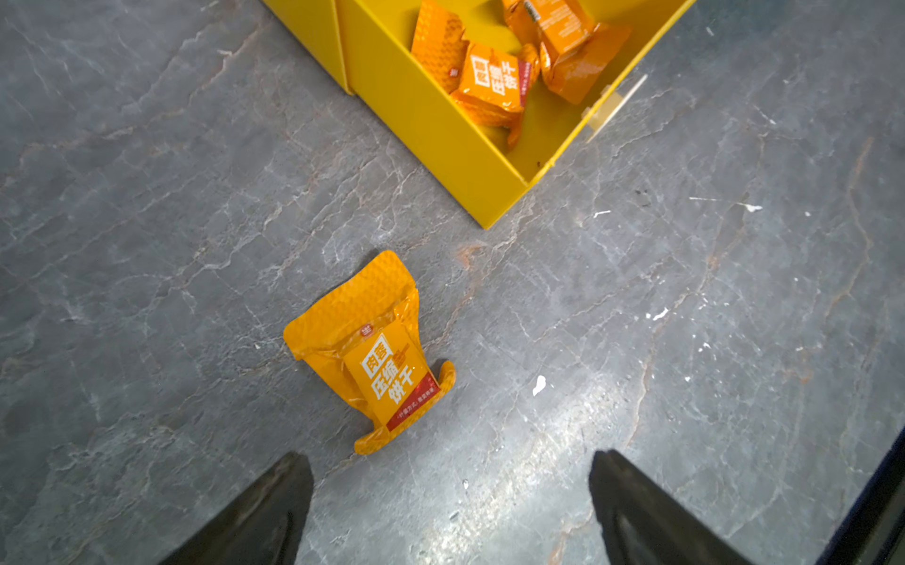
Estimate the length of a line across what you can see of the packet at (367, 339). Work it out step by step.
Physical size ≈ 7.5 cm
Edge pixels: (335, 289), (418, 418)
Size in pixels = sqrt((418 - 335)^2 + (418 - 289)^2) = 153 px
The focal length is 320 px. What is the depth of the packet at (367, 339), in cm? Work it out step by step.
Distance = focal length * physical size / size in pixels = 320 * 7.5 / 153 = 15.7 cm
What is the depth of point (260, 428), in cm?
15.3
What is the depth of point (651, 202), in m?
0.225
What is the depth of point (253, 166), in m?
0.174
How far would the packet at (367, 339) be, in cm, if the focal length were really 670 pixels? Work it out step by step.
Distance = focal length * physical size / size in pixels = 670 * 7.5 / 153 = 32.8 cm
